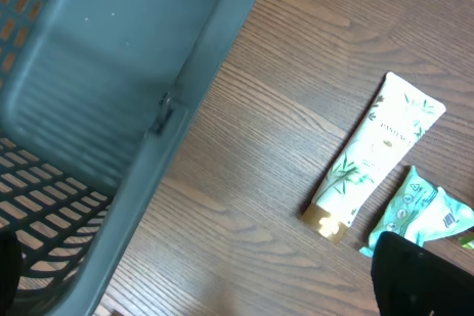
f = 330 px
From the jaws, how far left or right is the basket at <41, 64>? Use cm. left by 21.1 cm
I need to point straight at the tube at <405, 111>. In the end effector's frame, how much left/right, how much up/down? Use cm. right by 25.3 cm; down by 7.7 cm
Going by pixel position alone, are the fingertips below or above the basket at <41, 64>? below
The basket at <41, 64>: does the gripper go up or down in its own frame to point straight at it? down
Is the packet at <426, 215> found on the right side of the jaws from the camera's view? yes
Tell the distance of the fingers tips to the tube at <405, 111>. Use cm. 39.4 cm
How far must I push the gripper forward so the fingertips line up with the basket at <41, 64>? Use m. 0.387 m
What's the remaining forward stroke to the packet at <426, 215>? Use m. 0.218 m
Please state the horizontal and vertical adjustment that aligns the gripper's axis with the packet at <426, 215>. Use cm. right by 26.1 cm; down by 17.1 cm
